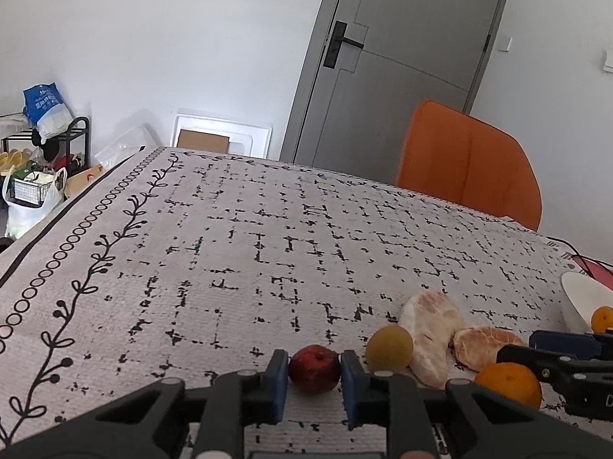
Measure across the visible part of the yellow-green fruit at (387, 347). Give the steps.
Real size ~ 2.7 cm
Opposite edges: (365, 347), (413, 347)
Size in the image = 413 - 365 = 48 px
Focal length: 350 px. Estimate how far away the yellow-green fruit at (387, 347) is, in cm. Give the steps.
Distance from the camera = focal length * real size / size in the image = 350 * 2.7 / 48 = 19.7 cm
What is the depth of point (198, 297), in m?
0.197
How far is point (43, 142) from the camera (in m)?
1.131
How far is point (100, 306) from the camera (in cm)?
16.9
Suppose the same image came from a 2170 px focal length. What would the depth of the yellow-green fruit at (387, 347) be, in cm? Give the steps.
Distance from the camera = focal length * real size / size in the image = 2170 * 2.7 / 48 = 122.1 cm
